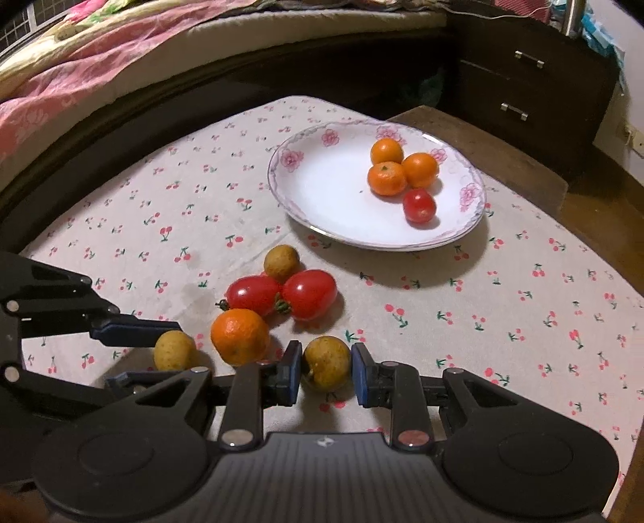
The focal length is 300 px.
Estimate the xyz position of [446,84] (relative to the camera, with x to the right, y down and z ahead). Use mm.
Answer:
(413, -666, 803)

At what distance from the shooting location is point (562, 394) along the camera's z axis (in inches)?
5.89

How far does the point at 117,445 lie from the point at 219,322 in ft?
0.381

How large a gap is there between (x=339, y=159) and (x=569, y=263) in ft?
0.810

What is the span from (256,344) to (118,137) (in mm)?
335

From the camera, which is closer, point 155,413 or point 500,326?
point 155,413

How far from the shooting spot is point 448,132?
375 millimetres

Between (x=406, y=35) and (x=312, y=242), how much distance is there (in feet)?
2.382

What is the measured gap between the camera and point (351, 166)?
0.277 meters

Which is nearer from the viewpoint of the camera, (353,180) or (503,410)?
(503,410)

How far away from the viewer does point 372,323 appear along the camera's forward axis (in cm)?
18.9

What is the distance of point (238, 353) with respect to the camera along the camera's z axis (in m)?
0.153

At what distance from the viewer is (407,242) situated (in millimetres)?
216

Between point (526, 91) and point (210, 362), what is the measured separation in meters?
1.034

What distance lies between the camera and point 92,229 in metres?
0.242

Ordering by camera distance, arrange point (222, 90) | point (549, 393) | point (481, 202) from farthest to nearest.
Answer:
1. point (222, 90)
2. point (481, 202)
3. point (549, 393)

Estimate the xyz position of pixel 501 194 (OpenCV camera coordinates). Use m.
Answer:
(0.179, -0.087, 0.258)

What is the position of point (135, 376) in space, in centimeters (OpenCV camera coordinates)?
(-8.8, 4.5, 11.3)

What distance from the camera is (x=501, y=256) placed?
221 millimetres

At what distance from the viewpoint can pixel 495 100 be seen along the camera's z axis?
2.372 ft

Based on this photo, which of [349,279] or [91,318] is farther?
[349,279]

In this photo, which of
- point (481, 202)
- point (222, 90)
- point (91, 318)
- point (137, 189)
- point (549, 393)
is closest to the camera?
point (91, 318)

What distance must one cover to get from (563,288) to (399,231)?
0.157m
